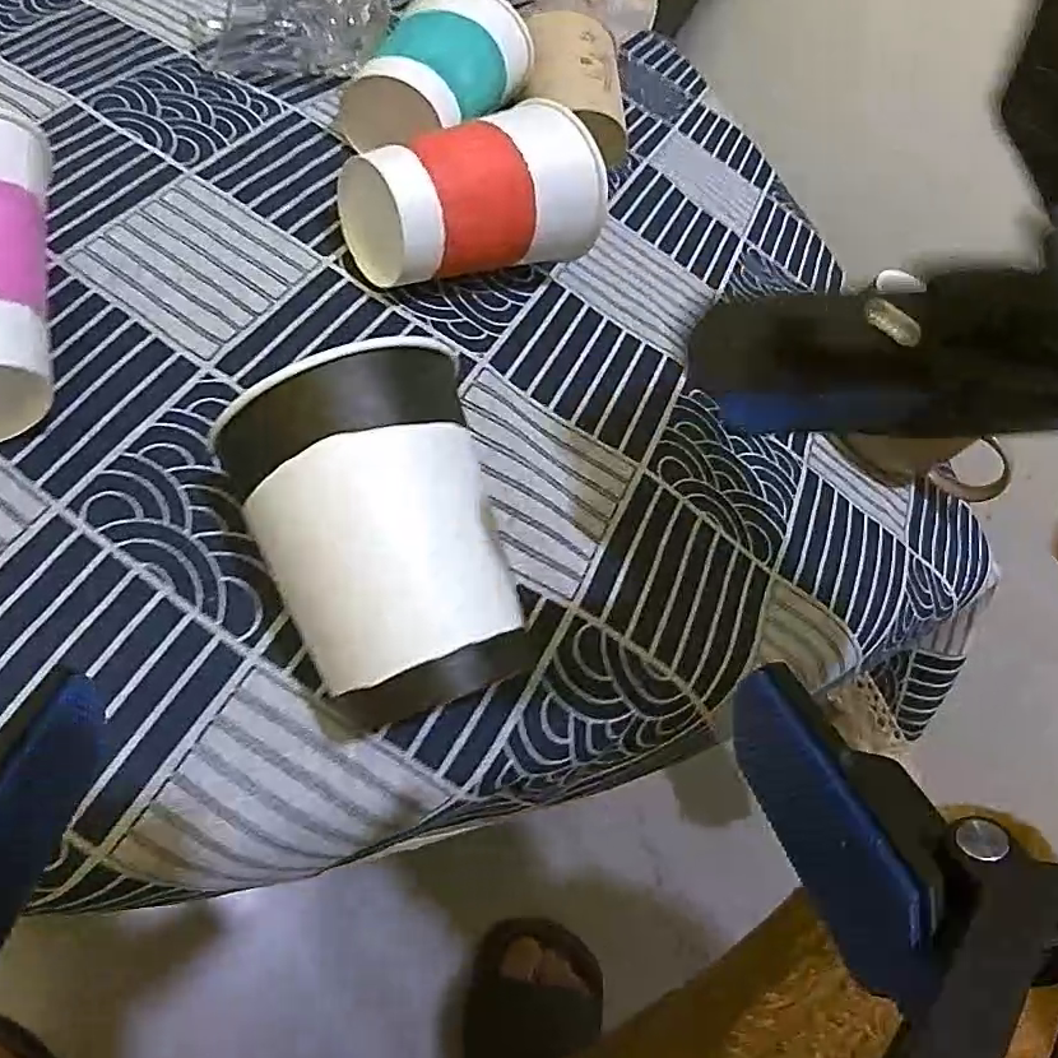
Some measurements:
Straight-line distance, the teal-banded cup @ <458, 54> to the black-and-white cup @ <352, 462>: 22.9 centimetres.
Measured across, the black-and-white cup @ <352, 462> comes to 5.9 centimetres.
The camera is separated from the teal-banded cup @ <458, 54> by 32.6 centimetres.
